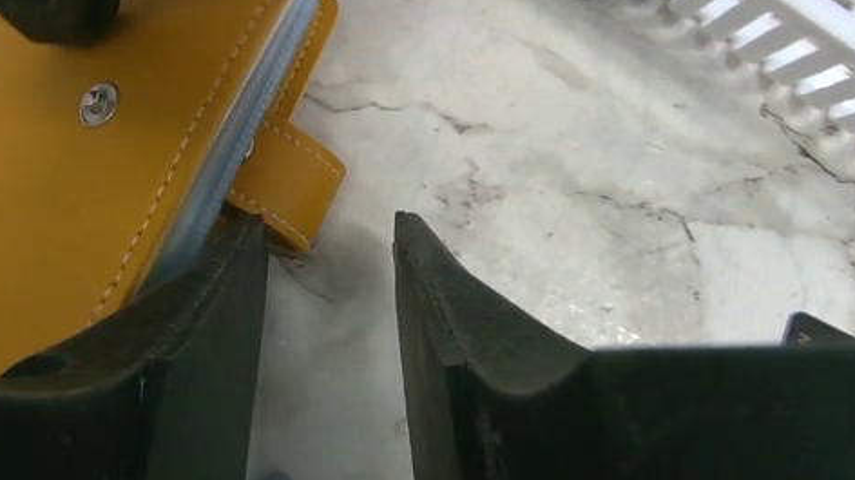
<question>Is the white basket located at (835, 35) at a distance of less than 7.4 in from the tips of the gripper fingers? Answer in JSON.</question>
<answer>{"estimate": true}</answer>
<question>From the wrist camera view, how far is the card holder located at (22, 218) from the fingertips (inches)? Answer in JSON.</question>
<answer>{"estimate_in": 2.3}</answer>
